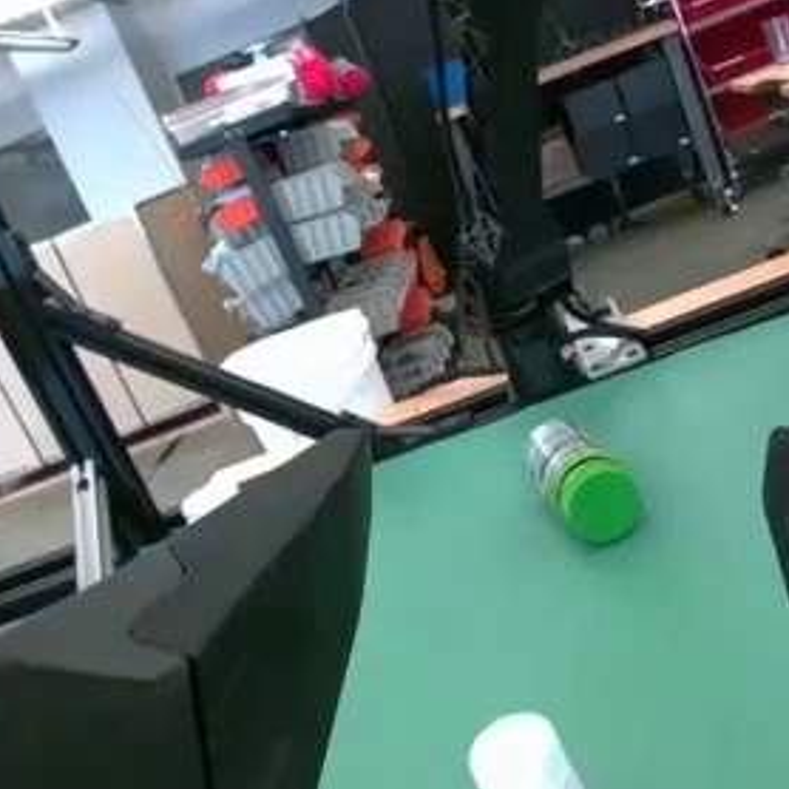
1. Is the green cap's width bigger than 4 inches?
no
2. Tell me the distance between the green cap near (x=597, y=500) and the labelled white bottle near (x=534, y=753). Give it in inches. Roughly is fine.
9
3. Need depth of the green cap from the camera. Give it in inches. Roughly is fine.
20
